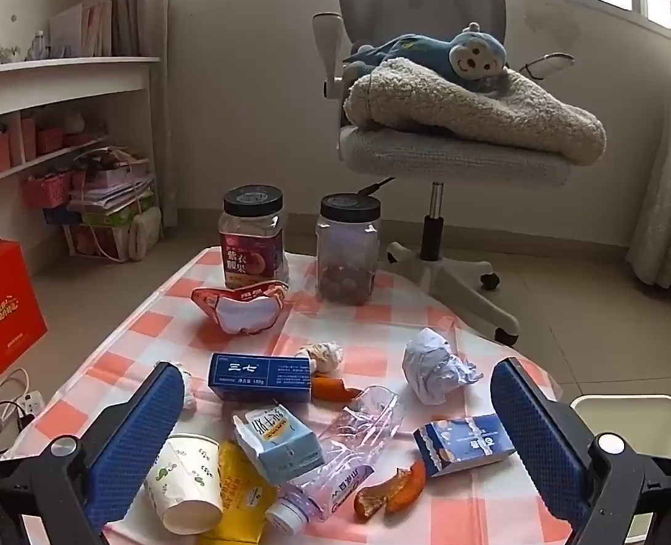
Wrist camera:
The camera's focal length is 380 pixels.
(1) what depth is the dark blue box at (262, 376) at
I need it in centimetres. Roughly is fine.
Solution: 38 cm
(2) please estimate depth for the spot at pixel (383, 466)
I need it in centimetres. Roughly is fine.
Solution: 35 cm
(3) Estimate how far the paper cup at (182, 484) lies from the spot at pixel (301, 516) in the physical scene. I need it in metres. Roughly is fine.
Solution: 0.10 m
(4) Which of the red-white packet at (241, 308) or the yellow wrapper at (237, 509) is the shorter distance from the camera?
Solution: the yellow wrapper
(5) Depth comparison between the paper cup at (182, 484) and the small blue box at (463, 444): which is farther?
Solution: the small blue box
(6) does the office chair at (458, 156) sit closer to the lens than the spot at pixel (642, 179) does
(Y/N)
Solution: Y
